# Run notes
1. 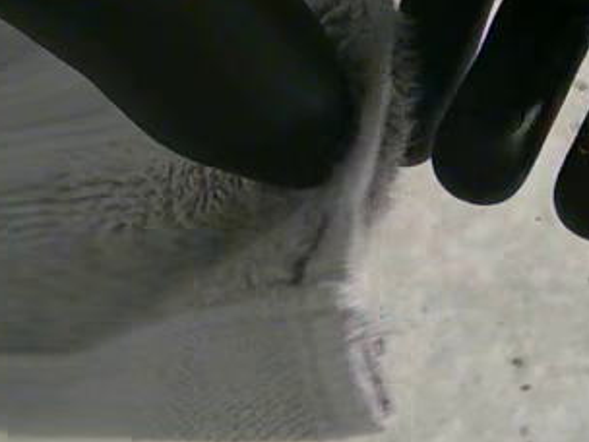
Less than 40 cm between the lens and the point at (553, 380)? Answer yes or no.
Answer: No
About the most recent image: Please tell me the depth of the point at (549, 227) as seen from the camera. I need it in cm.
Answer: 78.2 cm
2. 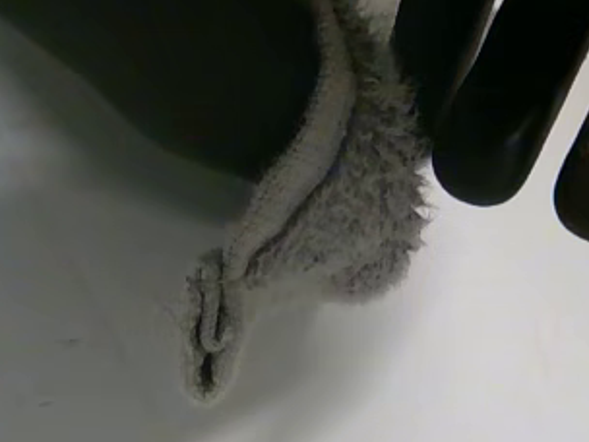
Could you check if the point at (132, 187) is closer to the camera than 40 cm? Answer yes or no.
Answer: Yes
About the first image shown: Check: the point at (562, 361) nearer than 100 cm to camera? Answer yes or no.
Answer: Yes
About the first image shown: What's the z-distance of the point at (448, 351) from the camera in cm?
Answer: 68.0 cm
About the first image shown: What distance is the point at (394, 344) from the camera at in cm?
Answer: 66.6 cm
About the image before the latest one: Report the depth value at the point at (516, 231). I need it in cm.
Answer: 76.2 cm
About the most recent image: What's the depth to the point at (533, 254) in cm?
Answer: 33.4 cm
